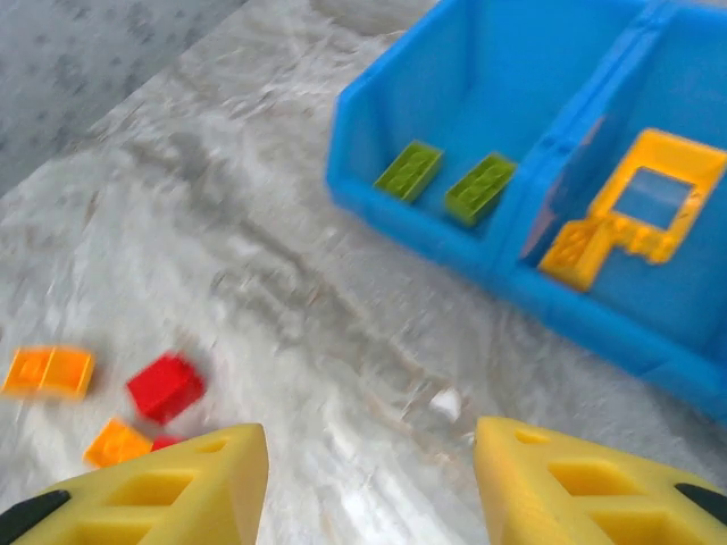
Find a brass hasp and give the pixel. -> I can't spot any brass hasp.
